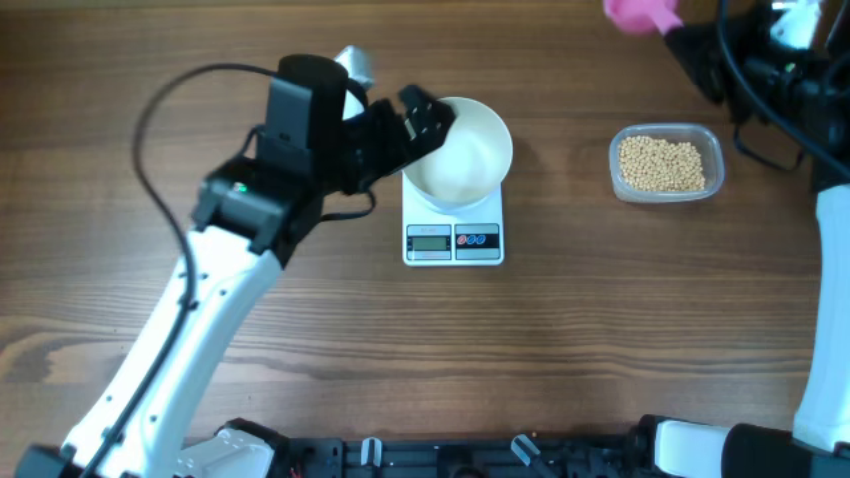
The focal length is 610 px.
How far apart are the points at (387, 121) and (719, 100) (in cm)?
31.5
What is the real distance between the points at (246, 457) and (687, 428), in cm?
45.4
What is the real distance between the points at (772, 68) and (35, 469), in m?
0.618
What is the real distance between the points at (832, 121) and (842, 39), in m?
0.085
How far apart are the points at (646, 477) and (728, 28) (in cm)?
51.4
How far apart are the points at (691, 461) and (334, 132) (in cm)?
46.4
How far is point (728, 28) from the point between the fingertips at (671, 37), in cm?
6.7
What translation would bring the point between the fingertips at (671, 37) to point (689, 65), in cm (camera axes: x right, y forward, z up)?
-0.4, -5.3, -4.3
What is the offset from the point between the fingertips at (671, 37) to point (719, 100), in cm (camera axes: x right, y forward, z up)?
3.0, -3.7, -7.1
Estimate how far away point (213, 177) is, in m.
0.463
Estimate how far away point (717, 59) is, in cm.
50.9
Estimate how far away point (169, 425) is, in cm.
40.5
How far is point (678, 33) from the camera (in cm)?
60.0
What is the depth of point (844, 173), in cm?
40.9
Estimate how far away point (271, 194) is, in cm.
45.8
